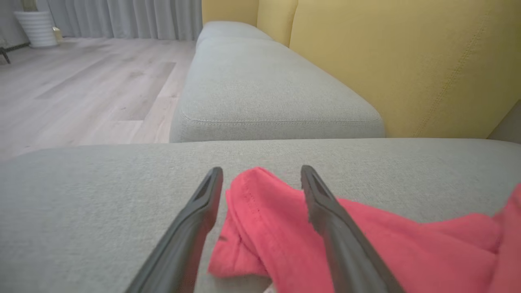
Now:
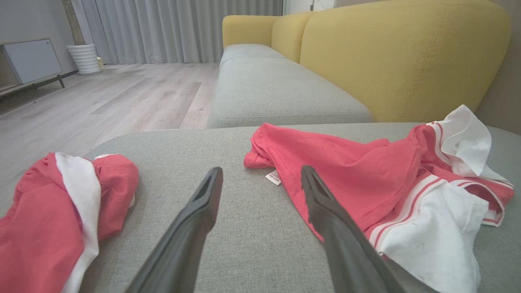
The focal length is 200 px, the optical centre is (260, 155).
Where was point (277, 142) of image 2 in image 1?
[281, 218]
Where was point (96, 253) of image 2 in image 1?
out of view
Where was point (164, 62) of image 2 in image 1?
[135, 37]
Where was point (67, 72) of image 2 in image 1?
[16, 45]
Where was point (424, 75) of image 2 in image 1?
[459, 77]
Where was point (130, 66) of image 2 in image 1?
[95, 40]
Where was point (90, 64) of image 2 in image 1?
[44, 36]
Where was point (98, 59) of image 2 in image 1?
[55, 30]
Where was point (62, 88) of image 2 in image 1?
[7, 63]
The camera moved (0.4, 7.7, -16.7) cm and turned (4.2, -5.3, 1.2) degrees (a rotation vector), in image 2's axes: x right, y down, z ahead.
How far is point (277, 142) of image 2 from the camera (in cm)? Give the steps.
In image 1: (281, 218)
Lens distortion: small
Corrected for the turn = (281, 218) rotated by (-4.2, 5.3, -1.2) degrees = (302, 235)
Shift in y = 235 - 142 = 93 px
Pixels from centre = 235 - 155 = 80 px
Depth = (focal length × move down - pixels from centre × move ahead) / shift = (200 × 7.7 - 80 × (-16.7)) / 93 = (1540 - (-1336)) / 93 = 2876 / 93 = 30.9 cm
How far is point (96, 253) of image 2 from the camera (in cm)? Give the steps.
In image 1: out of view, so can't triangulate
Depth ≈ 17.2 cm
